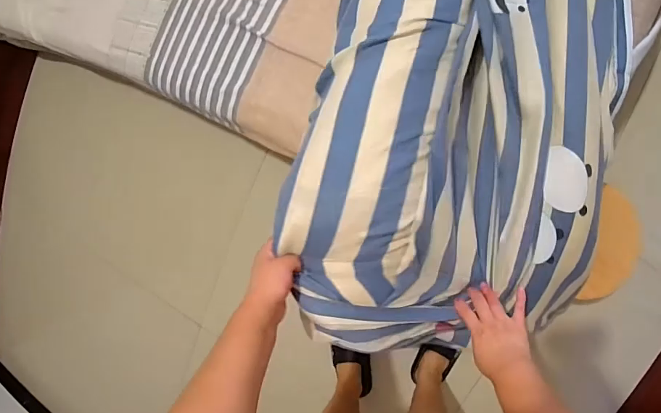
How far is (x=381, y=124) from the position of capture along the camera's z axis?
0.518 m

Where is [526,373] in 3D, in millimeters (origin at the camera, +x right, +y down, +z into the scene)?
(237, 200, 476)

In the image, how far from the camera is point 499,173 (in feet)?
1.948

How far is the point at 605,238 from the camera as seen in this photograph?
0.778 meters

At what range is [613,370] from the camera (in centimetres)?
99.6

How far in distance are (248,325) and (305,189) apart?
0.177 m

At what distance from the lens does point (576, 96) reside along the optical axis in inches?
21.15

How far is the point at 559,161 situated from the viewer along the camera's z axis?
1.860 feet

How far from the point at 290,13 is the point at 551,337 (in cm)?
100.6

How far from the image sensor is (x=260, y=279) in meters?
0.552

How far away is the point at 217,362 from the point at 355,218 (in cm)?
23.0

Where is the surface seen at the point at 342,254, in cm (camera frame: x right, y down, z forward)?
(1.5, 5.9, 54.9)

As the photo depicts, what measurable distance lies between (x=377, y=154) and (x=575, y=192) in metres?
0.303

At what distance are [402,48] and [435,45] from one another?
4.2cm

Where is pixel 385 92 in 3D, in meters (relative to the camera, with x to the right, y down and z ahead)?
(0.062, -0.136, 0.515)

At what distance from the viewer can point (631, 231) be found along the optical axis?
2.628 feet

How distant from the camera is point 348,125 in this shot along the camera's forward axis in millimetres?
525
